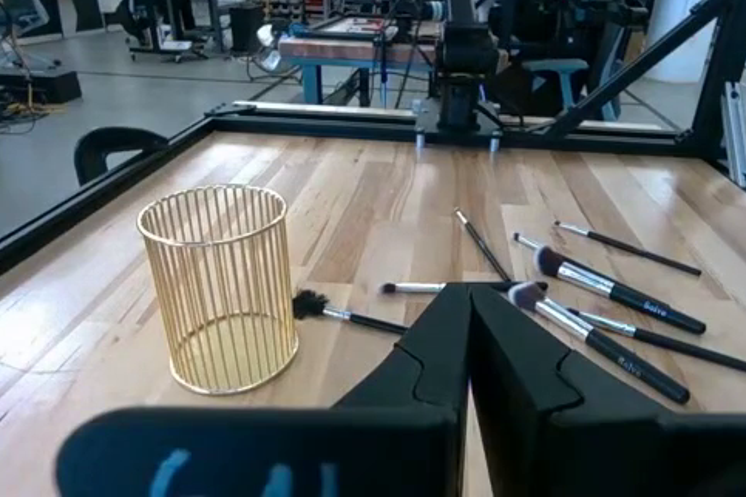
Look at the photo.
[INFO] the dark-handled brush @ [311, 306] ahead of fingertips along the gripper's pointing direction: 0.222 m
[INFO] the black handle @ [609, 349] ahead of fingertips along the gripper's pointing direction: 0.186 m
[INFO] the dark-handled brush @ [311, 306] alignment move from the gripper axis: Left 0.096 m, down 0.123 m
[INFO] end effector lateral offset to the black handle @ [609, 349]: Right 0.108 m
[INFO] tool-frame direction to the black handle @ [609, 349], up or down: Down
